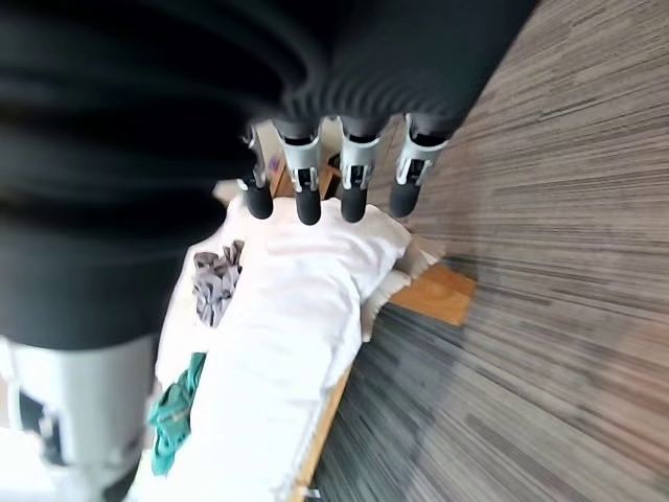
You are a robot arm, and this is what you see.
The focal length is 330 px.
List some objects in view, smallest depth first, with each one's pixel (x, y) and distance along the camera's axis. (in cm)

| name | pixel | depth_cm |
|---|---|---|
| white cloth | [291, 328] | 63.1 |
| teal scrunchie | [169, 416] | 71.7 |
| wooden bed frame | [442, 294] | 75.2 |

